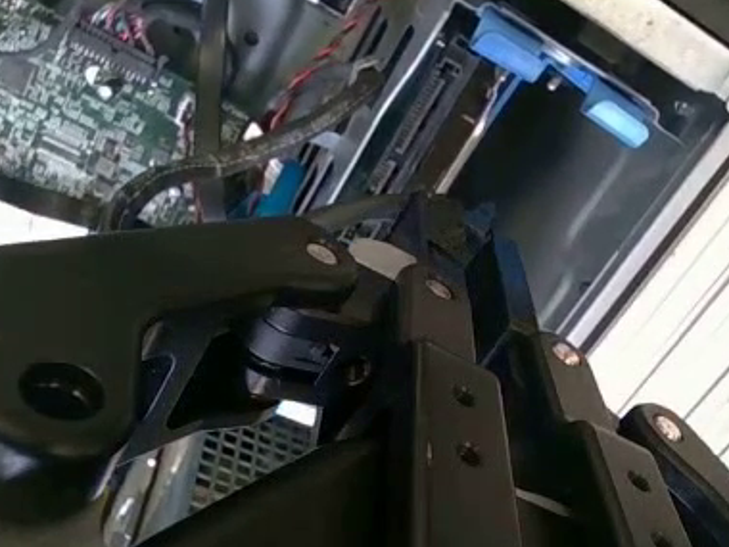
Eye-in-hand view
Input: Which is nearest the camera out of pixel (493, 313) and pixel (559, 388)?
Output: Of the two, pixel (493, 313) and pixel (559, 388), the one nearest the camera is pixel (559, 388).
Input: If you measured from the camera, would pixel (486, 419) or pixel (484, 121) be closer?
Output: When pixel (486, 419) and pixel (484, 121) are compared by distance to the camera, the closer is pixel (486, 419).
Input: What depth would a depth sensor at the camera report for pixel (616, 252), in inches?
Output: From the lens, pixel (616, 252) is about 7.5 inches away.
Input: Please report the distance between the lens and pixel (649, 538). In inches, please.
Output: Along the camera's viewing axis, pixel (649, 538) is 3.1 inches out.
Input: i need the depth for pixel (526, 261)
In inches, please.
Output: Pixel (526, 261) is at a depth of 9.3 inches.
